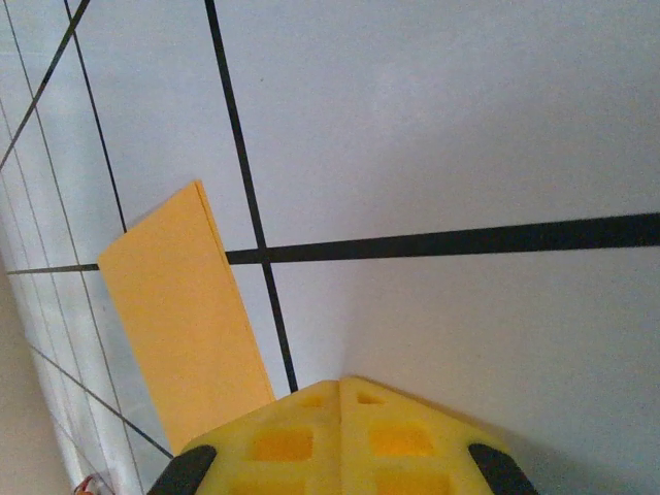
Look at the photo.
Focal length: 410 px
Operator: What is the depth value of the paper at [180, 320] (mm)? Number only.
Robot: 154
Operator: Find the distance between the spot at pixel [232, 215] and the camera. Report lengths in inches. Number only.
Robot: 4.4
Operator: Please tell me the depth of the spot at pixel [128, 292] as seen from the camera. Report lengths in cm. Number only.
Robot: 19.1
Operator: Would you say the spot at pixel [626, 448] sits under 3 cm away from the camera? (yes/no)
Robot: No
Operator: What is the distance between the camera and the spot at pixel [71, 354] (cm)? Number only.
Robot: 33.7
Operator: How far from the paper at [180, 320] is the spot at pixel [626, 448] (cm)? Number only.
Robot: 13.8
